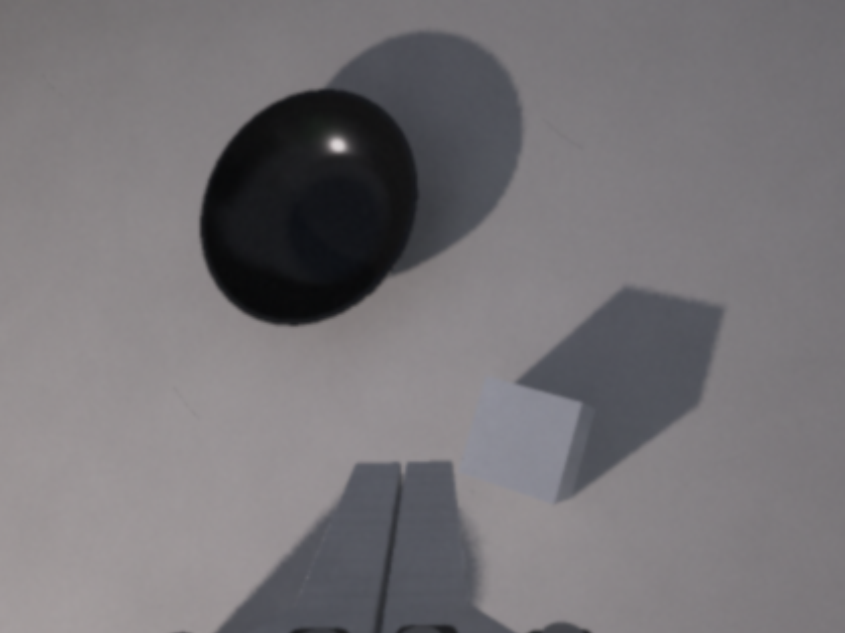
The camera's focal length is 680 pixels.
**If the hand keeps moving straight where it points, how far until the fingertips are level with the bowl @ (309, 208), in m?**
around 0.254 metres

**If the hand keeps moving straight where it points, how far until the fingertips are level with pixel (49, 335), in m?**
around 0.285 metres

**If the hand keeps moving straight where it points, how far until the fingertips are level with pixel (99, 555), in m?**
around 0.218 metres

**If the hand keeps moving straight where it points, how far until the fingertips are level with pixel (503, 101), in m?**
around 0.245 metres

